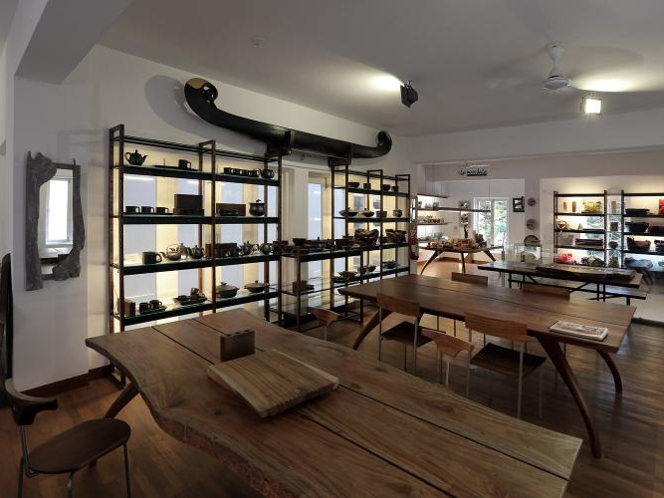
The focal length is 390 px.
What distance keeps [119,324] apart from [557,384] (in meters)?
3.95

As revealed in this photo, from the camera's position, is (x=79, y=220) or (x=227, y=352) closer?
(x=227, y=352)

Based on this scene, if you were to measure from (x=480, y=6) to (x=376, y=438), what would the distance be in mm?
2829

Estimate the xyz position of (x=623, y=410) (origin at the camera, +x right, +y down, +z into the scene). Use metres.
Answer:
(2.30, 1.27, 3.05)

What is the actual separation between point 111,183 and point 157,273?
0.98 metres

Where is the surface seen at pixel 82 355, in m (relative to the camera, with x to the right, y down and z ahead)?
(-2.18, 0.93, 3.48)

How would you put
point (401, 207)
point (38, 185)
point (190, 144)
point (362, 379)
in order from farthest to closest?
point (401, 207), point (190, 144), point (38, 185), point (362, 379)

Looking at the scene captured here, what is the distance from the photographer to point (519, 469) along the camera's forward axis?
1.06m

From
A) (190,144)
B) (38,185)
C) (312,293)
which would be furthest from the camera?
(312,293)

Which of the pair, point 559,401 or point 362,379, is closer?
point 362,379

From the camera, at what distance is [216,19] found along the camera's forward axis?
2938mm

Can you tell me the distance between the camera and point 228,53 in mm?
3541

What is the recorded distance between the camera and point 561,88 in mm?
3427

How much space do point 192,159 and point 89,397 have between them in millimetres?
2478

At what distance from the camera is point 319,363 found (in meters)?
1.80

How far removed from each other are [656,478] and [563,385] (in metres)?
1.30

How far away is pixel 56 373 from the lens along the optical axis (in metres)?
3.35

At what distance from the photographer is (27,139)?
10.2ft

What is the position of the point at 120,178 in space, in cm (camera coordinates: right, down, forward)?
(-179, -60, 339)

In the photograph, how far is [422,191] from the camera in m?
7.66

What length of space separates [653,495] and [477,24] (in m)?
3.21

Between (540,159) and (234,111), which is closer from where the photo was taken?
(234,111)

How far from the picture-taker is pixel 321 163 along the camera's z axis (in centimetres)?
556
